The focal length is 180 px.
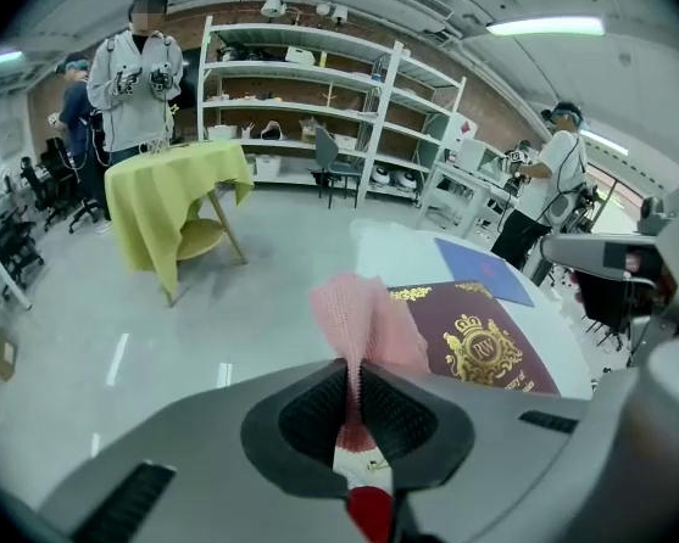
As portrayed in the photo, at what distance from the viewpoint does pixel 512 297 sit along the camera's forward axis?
259mm

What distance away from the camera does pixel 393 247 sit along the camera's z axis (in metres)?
0.230

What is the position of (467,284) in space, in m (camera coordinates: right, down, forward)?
(0.151, 0.016, 0.190)

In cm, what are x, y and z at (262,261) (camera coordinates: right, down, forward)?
(-50.9, -6.8, 117.9)

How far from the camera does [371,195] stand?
2.546 metres

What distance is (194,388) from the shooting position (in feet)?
1.909

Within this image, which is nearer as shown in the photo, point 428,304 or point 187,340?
point 428,304

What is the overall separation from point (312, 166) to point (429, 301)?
2.768 meters

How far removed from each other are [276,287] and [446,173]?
1.430 metres

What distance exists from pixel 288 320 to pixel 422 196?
2541 millimetres

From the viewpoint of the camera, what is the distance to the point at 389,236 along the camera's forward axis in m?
0.229

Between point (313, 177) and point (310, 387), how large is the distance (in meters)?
2.452

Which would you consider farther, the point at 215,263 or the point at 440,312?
the point at 215,263

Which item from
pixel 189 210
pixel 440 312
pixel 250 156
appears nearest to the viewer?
pixel 440 312

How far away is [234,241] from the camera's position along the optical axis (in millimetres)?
969

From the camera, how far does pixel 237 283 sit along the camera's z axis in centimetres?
101.2

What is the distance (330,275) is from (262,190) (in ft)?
5.114

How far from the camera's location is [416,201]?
2.681 m

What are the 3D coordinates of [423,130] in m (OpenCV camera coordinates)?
(1.268, -2.172, 2.249)

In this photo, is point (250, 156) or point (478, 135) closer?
point (250, 156)

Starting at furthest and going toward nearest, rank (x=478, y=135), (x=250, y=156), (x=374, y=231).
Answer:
(x=478, y=135)
(x=250, y=156)
(x=374, y=231)

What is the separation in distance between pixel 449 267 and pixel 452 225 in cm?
263.2

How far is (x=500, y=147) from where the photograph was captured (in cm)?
244.0
